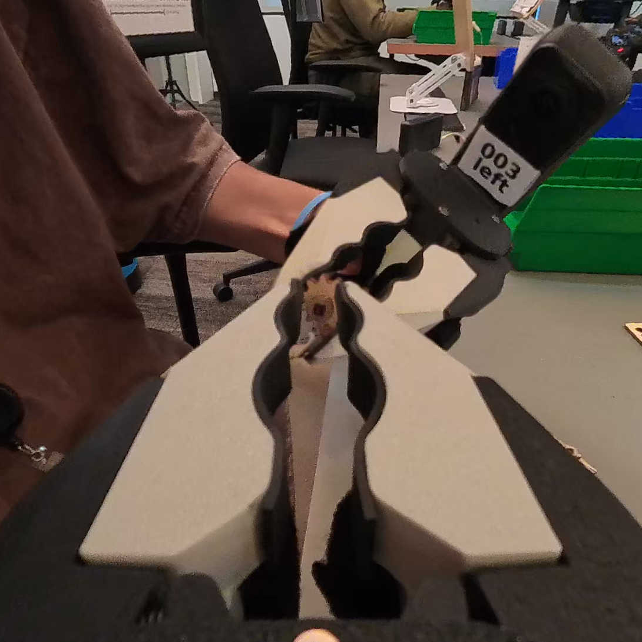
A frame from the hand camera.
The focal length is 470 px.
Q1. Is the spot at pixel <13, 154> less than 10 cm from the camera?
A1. No.

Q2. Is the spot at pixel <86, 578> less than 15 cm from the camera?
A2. Yes.

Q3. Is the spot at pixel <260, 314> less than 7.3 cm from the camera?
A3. No.

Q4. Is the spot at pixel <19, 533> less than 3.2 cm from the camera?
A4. No.

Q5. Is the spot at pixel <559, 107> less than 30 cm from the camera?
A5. Yes.

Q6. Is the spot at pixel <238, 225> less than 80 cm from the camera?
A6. Yes.

